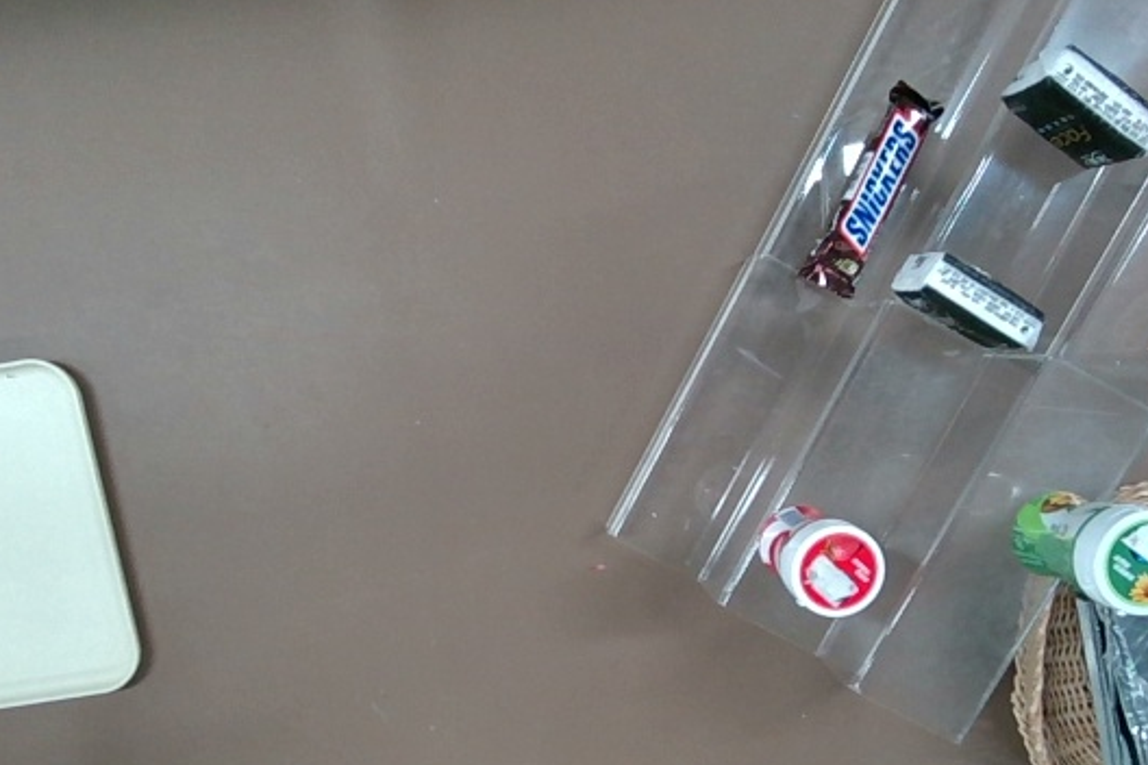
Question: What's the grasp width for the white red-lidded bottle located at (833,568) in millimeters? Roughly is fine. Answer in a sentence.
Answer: Edge to edge, the white red-lidded bottle located at (833,568) spans 47 millimetres.

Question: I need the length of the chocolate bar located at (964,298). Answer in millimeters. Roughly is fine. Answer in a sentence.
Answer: Taking its longest dimension, the chocolate bar located at (964,298) measures about 84 millimetres.

